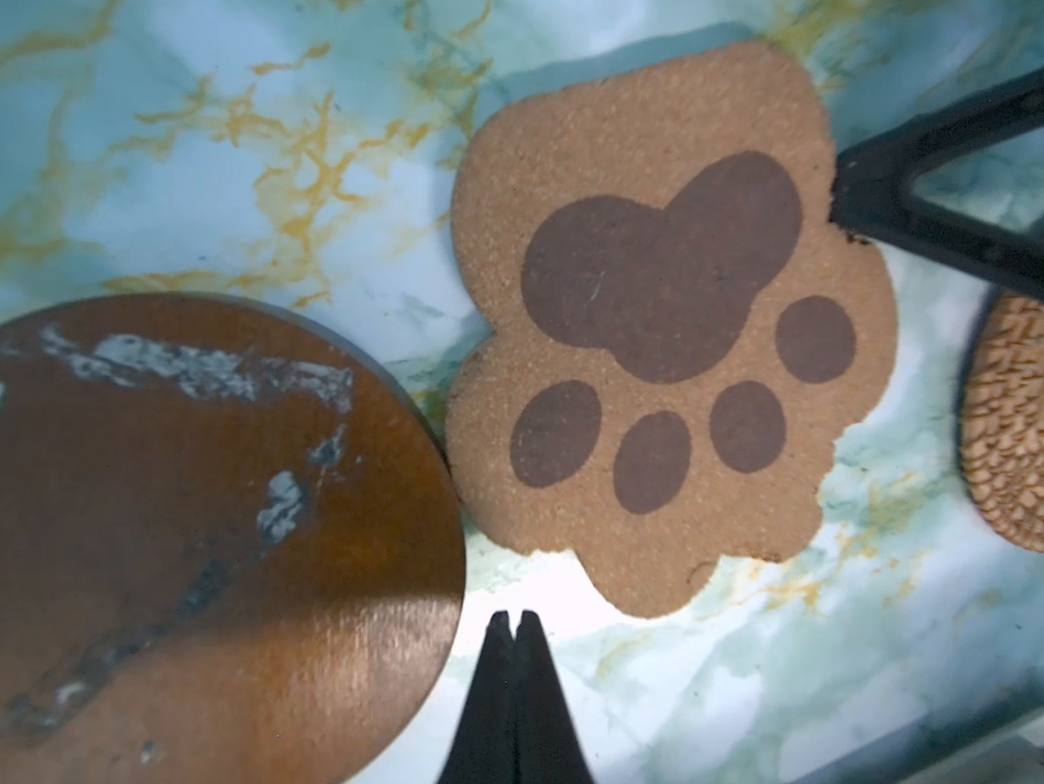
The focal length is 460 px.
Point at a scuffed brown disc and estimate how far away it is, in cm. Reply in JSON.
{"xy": [163, 618], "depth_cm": 8.9}
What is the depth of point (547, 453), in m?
0.106
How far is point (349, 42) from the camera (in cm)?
8.9
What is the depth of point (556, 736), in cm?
6.3
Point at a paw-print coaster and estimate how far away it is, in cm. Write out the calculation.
Pixel: (687, 357)
Edges: (596, 82), (718, 558)
Apparent size = √((718 − 596)² + (558 − 82)²) = 491 px
Real size ≈ 11.1 cm
Distance from the camera = focal length × real size / apparent size = 460 × 11.1 / 491 = 10.4 cm
